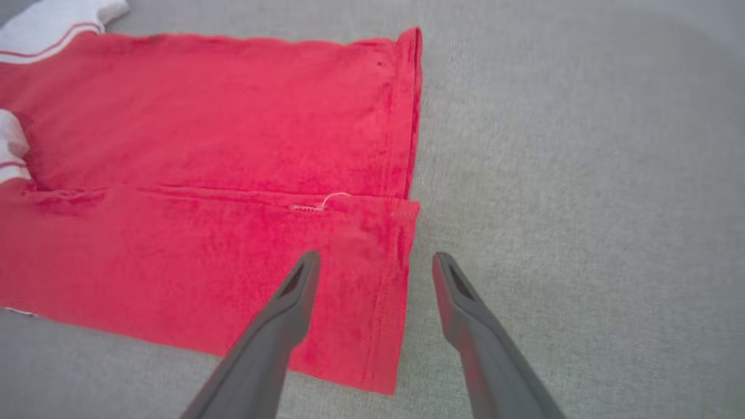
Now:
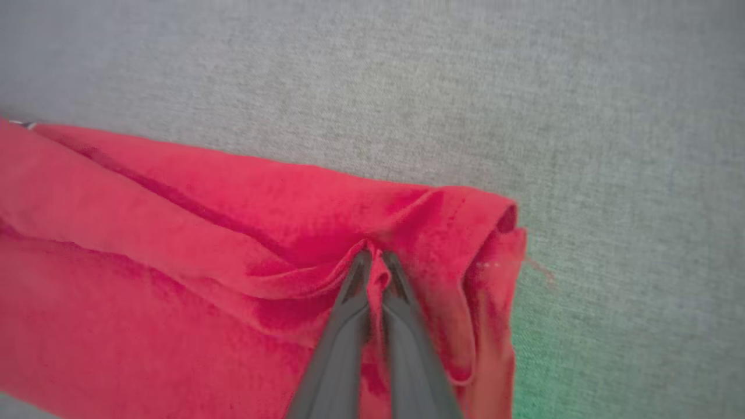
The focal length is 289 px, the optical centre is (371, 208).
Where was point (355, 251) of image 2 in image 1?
[322, 209]
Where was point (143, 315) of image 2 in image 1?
[186, 258]
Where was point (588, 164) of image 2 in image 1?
[453, 161]
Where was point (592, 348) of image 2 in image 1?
[455, 259]
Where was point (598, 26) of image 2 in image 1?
[463, 83]
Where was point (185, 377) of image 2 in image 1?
[217, 292]
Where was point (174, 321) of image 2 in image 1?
[208, 259]
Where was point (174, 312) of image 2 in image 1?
[209, 254]
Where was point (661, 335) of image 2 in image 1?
[493, 250]
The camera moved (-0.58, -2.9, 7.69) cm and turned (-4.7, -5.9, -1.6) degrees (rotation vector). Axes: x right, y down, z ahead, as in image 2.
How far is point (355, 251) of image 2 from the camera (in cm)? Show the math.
Same point in image 1: (322, 209)
Lens distortion: small
Without the rotation = (322, 209) rotated by (4.7, 5.9, 1.6) degrees = (352, 184)
Shift in y = 184 - 251 = -67 px
Pixels from centre = 184 - 208 = -24 px
Depth = (focal length * move down - pixels from centre * move ahead) / shift = (289 * (-2.9) - (-24) * 7.69) / (-67) = (-838.1 - (-184.56)) / (-67) = -653.54 / (-67) = 9.8 cm
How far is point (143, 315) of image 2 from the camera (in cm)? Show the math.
Same point in image 1: (186, 258)
Lens distortion: small
Without the rotation = (186, 258) rotated by (4.7, 5.9, 1.6) degrees = (226, 227)
Shift in y = 227 - 315 = -88 px
Pixels from centre = 227 - 208 = 19 px
Depth = (focal length * move down - pixels from centre * move ahead) / shift = (289 * (-2.9) - 19 * 7.69) / (-88) = (-838.1 - 146.11) / (-88) = -984.21 / (-88) = 11.2 cm
